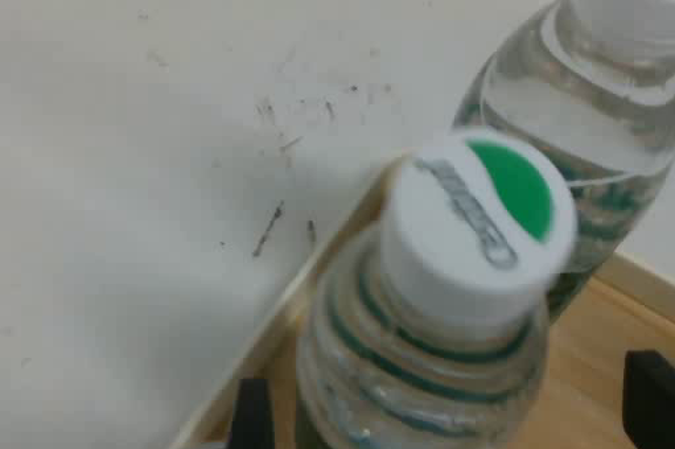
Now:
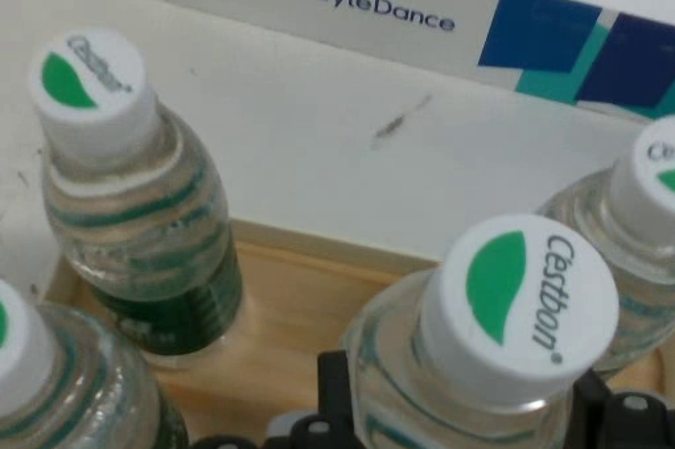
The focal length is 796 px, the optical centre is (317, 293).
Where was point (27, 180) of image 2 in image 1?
[333, 112]
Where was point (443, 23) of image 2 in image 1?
out of view
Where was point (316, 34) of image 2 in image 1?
out of view
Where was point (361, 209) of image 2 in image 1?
out of view
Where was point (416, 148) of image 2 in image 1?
out of view
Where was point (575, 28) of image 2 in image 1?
out of view
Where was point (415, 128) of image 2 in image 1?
out of view
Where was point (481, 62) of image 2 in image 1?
out of view
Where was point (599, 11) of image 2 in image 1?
out of view
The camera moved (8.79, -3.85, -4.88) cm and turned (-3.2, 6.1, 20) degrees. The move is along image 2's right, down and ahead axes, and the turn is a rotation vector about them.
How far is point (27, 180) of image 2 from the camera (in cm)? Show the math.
Match in image 1: (333, 112)
Lens distortion: small
Without the rotation = (333, 112) rotated by (3.2, -6.1, -20) degrees = (177, 84)
Disparity in x = 177 - 27 = 150 px
Pixels from centre = 177 - 317 = -140 px
Depth = (focal length * move right - pixels from centre * move ahead) / disparity = (796 * 8.79 - (-140) * (-4.88)) / 150 = (6996.84 - 683.2) / 150 = 6313.64 / 150 = 42.1 cm
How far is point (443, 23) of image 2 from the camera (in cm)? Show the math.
Match in image 1: out of view, so can't triangulate
Depth by eye ≈ 41.8 cm
